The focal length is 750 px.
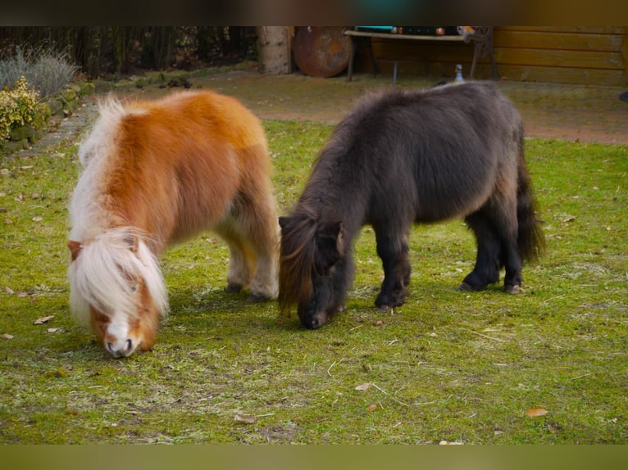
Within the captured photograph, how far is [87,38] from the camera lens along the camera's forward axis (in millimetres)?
14445

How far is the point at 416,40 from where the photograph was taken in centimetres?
1462

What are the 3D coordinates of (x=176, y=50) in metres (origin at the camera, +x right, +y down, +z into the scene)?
(-2.98, -4.01, 16.31)

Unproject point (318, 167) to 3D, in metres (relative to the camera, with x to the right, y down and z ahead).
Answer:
(0.03, -0.48, 5.34)

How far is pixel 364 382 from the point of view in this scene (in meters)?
4.47

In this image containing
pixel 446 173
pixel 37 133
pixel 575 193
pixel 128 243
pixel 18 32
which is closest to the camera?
pixel 128 243

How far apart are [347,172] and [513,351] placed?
5.36 ft

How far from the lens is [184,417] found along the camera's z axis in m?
4.06

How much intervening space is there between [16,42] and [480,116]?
10.7m

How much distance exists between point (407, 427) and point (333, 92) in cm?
1067

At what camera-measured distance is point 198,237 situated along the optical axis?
7879 mm

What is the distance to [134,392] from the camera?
4.37 meters

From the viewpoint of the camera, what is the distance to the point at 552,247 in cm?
704

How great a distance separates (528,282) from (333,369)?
7.62ft

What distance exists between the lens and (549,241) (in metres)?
7.20

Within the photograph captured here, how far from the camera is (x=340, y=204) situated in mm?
5137

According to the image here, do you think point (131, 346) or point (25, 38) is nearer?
point (131, 346)

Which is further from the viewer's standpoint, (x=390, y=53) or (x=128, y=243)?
(x=390, y=53)

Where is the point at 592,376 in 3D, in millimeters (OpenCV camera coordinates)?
(1634, 830, 4418)

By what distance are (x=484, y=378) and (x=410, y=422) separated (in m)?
0.74

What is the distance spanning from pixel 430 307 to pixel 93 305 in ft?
8.41

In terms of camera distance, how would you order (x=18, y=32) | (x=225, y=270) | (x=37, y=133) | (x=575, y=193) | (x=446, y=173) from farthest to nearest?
(x=18, y=32) → (x=37, y=133) → (x=575, y=193) → (x=225, y=270) → (x=446, y=173)

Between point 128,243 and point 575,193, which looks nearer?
point 128,243
